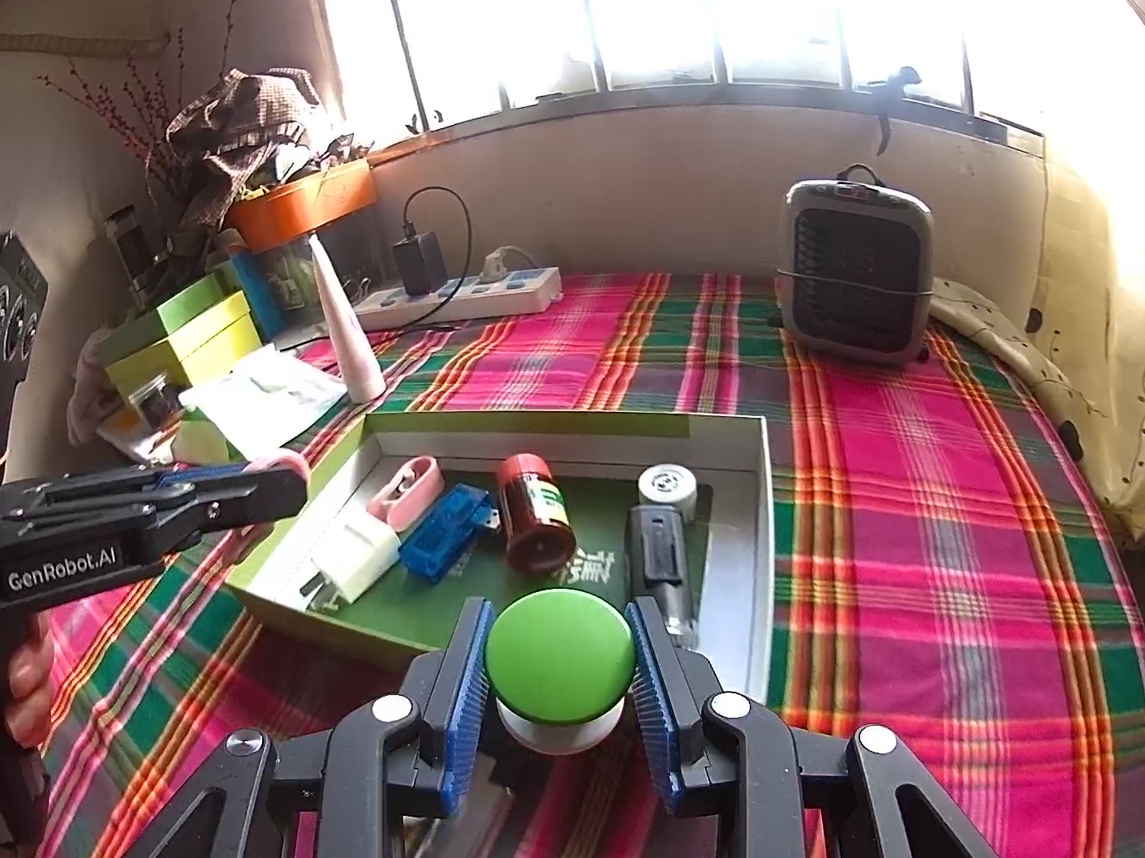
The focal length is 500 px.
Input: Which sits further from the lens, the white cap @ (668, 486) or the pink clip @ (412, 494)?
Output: Looks like the pink clip.
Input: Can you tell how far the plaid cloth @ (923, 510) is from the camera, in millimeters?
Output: Close to 206 millimeters.
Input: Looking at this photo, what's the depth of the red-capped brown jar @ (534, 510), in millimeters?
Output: It's roughly 212 millimeters from the lens.
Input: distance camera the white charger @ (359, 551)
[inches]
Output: Looks like 9.0 inches.
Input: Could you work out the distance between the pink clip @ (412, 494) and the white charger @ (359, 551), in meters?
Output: About 0.047 meters.
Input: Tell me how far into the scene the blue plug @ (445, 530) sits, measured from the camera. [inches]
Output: The blue plug @ (445, 530) sits about 9.3 inches away.
